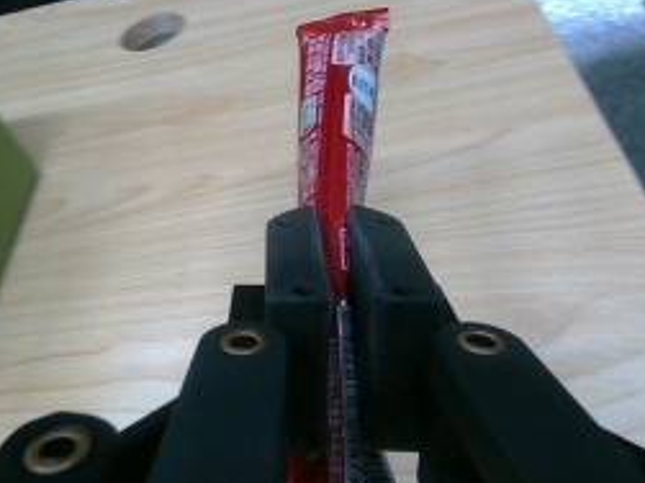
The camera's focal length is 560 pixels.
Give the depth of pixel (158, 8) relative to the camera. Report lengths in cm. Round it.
42

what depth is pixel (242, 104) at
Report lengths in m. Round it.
0.32

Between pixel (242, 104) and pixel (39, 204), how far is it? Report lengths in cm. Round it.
13

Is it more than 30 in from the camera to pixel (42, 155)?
no

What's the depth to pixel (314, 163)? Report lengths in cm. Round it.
13

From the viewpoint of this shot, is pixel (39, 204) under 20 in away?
yes

